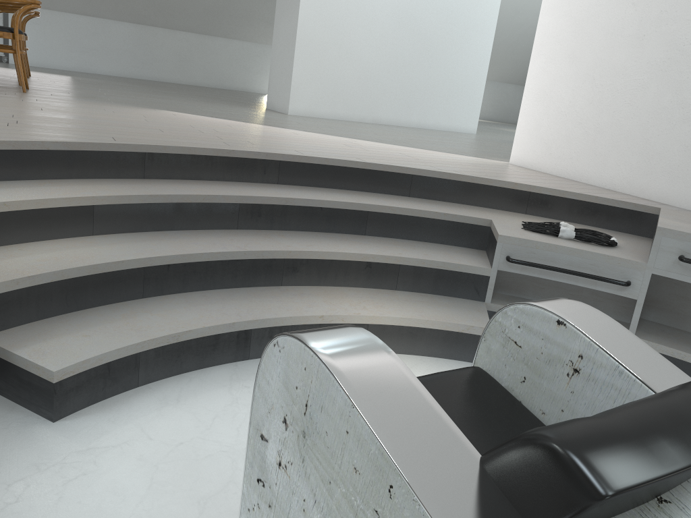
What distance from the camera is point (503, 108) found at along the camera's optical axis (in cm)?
1441

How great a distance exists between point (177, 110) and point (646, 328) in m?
3.95

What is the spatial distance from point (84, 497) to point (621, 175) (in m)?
3.35

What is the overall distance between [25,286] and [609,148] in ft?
10.9

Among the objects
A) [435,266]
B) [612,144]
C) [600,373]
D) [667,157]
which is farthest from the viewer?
[612,144]

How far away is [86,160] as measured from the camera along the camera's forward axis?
2792 mm

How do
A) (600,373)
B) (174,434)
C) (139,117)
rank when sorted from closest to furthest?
(600,373) → (174,434) → (139,117)

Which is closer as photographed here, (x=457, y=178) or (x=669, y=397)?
(x=669, y=397)

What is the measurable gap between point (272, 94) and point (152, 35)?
15.2 ft

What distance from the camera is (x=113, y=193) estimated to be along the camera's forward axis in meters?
2.60

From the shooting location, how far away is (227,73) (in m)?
11.2

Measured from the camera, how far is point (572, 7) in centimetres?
399

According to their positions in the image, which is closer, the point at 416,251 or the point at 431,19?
the point at 416,251

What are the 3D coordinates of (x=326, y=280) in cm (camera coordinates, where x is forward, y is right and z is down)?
(284, -9, 19)

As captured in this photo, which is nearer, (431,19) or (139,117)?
(139,117)

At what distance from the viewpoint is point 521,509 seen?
0.84 m

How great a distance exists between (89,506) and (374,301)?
4.93 feet

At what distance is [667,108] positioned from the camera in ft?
11.2

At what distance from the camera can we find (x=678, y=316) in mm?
2931

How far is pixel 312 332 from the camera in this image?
1136 mm

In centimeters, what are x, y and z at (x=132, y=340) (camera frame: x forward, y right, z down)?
(205, -73, 34)

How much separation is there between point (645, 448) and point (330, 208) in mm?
2395

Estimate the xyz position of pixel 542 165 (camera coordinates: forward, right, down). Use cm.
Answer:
(422, 139, -53)
